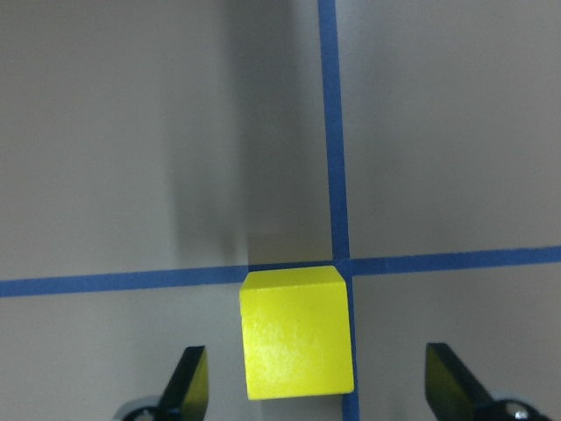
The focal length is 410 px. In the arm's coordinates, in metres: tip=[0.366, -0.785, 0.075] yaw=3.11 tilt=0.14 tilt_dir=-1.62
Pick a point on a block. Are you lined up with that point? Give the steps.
Block: pixel (294, 309)
Where the gripper would land: (310, 339)
Error right in the picture ~ -0.007 m
Error up in the picture ~ 0.014 m
Picture right, in the arm's axes = (cos(yaw), sin(yaw)) = (cos(3.11), sin(3.11)) = (-1.000, 0.032)
Picture up, in the arm's axes = (-sin(yaw), cos(yaw)) = (-0.032, -1.000)
Move = error right * picture right + error up * picture up = -0.007 * (-1.000, 0.032) + 0.014 * (-0.032, -1.000) = (0.007, -0.014) m
Target = tip + move = (0.366, -0.785) + (0.007, -0.014) = (0.373, -0.799) m
Distance to move = sqrt(0.007**2 + (-0.014)**2) = 0.016 m
Lined up (within 0.02 m)? 0.016 < 0.02, so yes
